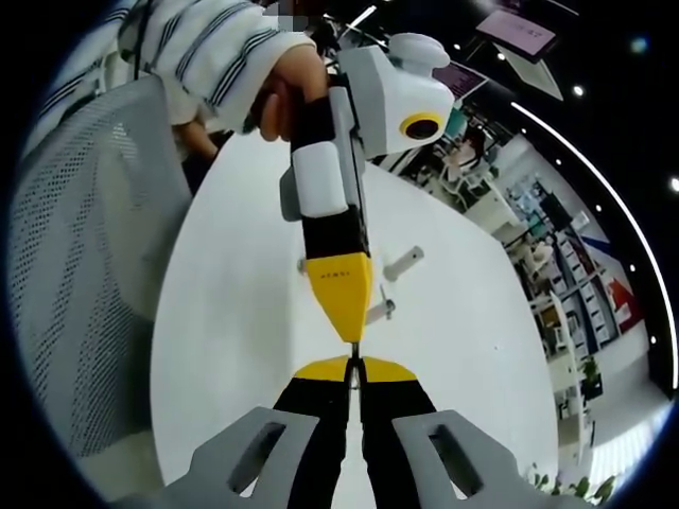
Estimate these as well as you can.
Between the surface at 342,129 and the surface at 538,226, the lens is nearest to the surface at 342,129.
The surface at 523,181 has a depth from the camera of 154.6 inches.
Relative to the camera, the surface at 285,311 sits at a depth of 8.6 inches.
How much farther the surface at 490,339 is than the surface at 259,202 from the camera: 5.3 inches.
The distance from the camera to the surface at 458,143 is 72.5 inches.
